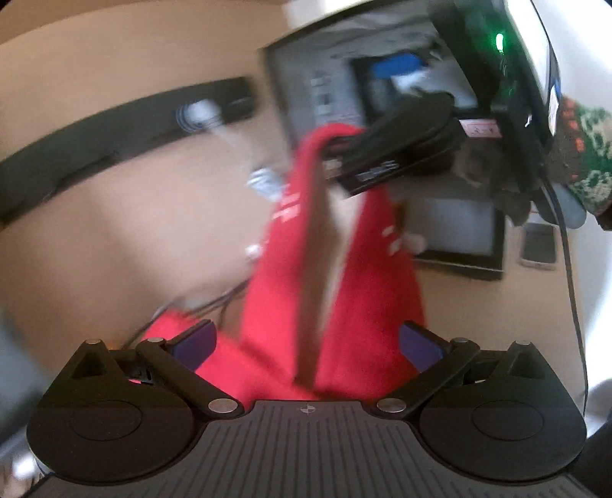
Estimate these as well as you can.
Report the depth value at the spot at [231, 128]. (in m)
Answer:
0.491
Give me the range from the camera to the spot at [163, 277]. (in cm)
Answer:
43.4
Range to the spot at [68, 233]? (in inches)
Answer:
12.1
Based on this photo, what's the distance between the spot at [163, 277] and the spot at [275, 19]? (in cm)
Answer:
60.7
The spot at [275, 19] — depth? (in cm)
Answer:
49.4
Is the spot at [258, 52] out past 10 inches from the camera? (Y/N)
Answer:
Y
